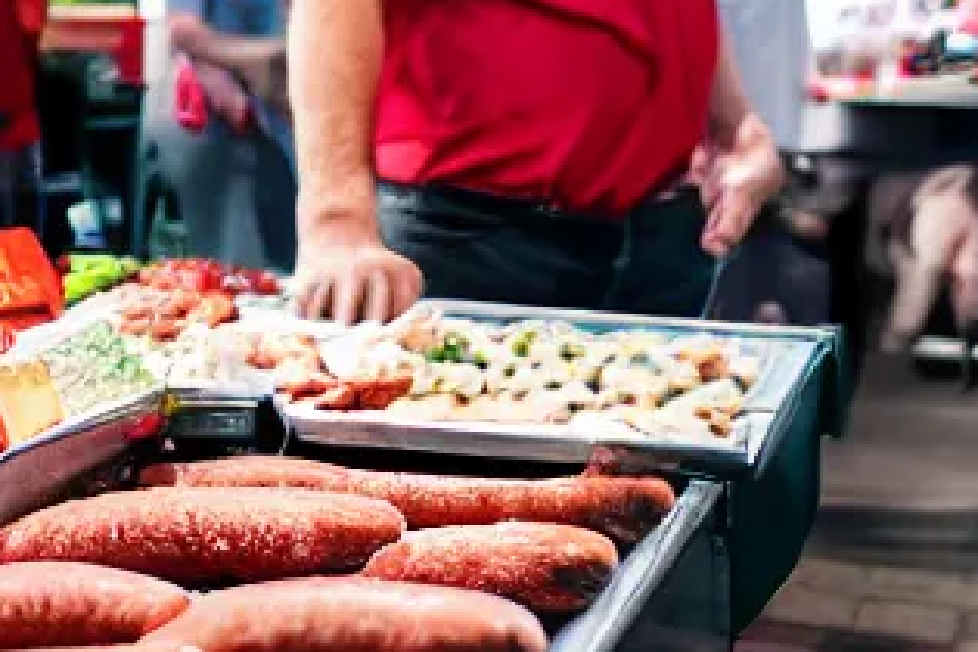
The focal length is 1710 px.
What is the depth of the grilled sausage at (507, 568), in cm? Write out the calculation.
Edge pixels: (382, 547), (600, 593)
Physical span ≈ 16.5 cm
Span in pixels = √((600 − 382)² + (593 − 547)²) = 223 px
Distance = focal length × physical span ÷ span in pixels = 1710 × 16.5 ÷ 223 = 126.5 cm
